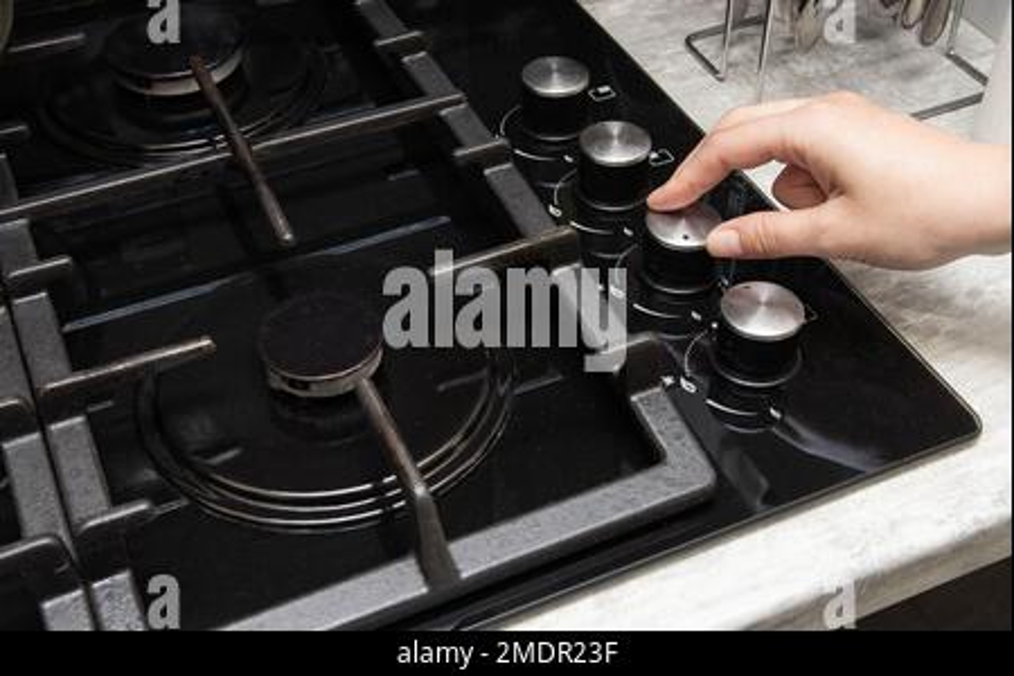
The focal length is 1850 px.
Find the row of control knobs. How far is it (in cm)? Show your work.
Position in the image: (663, 235)
Endpoints: (528, 66), (789, 372)
Apparent span = sqrt((789 - 528)^2 + (372 - 66)^2) = 402 px
Physical span: about 18.9 cm
Distance from the camera = focal length * physical span / apparent span = 1850 * 18.9 / 402 = 87.0 cm
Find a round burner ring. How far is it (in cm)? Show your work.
Position in the image: (314, 433)
Endpoints: (138, 406), (512, 402)
Apparent span = sqrt((512 - 138)^2 + (406 - 402)^2) = 374 px
Physical span: about 16.6 cm
Distance from the camera = focal length * physical span / apparent span = 1850 * 16.6 / 374 = 82.1 cm
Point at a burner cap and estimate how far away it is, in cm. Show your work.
Position in the image: (321, 345)
Endpoints: (262, 359), (379, 330)
Apparent span = sqrt((379 - 262)^2 + (359 - 330)^2) = 121 px
Physical span: about 5.3 cm
Distance from the camera = focal length * physical span / apparent span = 1850 * 5.3 / 121 = 81.0 cm
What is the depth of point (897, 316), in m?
0.857
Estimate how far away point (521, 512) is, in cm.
78.5
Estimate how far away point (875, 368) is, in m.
0.831
